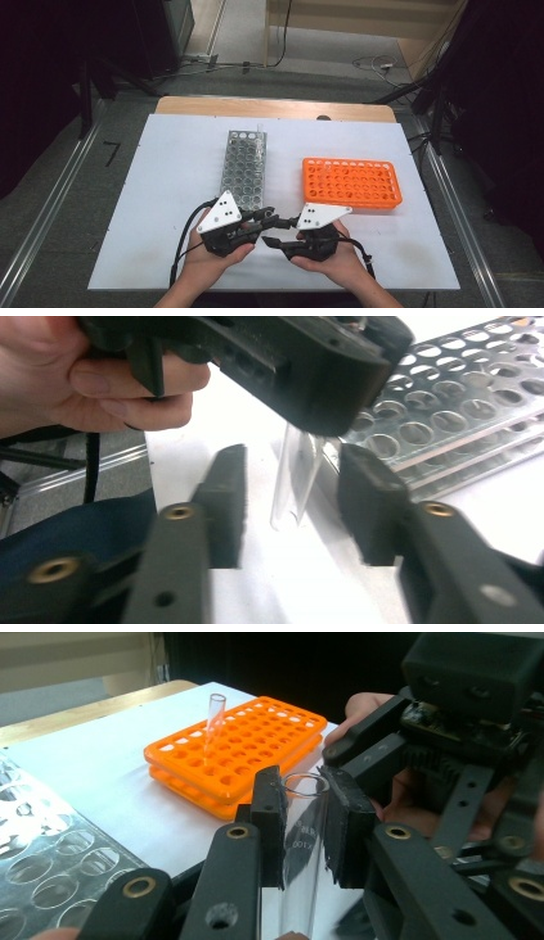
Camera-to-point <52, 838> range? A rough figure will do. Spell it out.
Seventeen centimetres.

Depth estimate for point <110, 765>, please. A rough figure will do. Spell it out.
Thirty-five centimetres.

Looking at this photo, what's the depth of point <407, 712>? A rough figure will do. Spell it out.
Fourteen centimetres.

